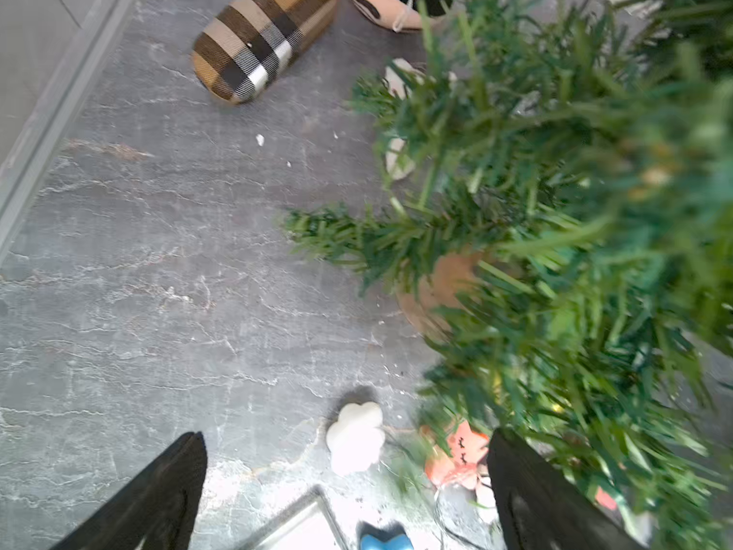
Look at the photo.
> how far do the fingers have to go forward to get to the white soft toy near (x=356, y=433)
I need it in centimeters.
About 11.7 centimeters.
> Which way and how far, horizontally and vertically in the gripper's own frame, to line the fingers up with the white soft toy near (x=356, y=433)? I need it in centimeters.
Right: 0.7 centimeters, down: 14.3 centimeters.
